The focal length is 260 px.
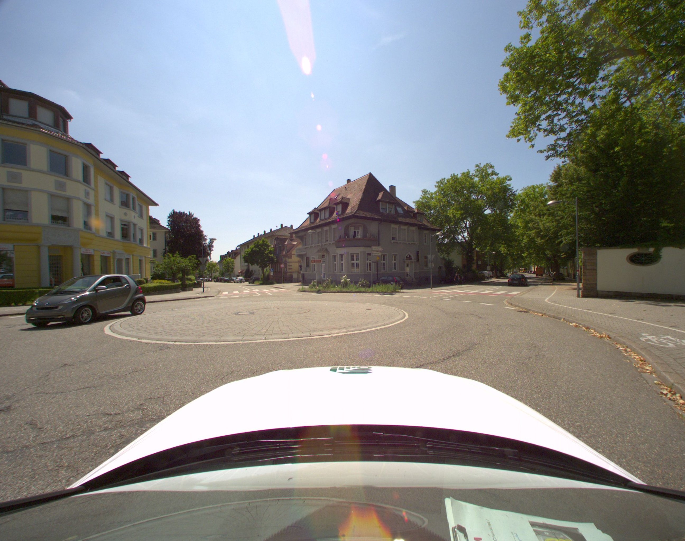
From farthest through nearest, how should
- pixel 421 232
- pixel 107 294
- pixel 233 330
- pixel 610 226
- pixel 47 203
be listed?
pixel 421 232
pixel 47 203
pixel 610 226
pixel 107 294
pixel 233 330

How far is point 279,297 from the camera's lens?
57.6 ft

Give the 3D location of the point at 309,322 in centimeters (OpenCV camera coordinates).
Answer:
(-111, 154, 750)

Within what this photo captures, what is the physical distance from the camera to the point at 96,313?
8305 millimetres

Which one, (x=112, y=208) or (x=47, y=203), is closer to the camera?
(x=47, y=203)

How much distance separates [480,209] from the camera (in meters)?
37.3

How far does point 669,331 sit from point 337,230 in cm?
2838

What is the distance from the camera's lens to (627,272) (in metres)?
13.5

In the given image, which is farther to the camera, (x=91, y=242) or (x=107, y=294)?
(x=91, y=242)

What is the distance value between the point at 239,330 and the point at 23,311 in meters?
12.5

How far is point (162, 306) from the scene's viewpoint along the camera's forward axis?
1278 cm

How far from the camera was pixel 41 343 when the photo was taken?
5.71 m

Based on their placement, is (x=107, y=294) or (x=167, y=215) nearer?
(x=107, y=294)

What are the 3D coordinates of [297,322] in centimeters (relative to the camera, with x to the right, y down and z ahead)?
(-146, 155, 758)

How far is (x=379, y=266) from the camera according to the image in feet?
105

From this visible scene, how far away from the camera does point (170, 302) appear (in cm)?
1582

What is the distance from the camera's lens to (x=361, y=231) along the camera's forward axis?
31297 mm

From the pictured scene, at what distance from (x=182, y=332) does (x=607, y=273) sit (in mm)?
19954

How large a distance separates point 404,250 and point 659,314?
26.7 metres

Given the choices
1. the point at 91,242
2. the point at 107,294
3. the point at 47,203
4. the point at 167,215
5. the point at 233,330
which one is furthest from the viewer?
the point at 167,215

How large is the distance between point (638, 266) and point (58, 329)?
79.0ft

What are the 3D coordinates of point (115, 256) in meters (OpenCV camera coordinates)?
(-22.61, -1.22, 24.98)

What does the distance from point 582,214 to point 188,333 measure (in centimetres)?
2066
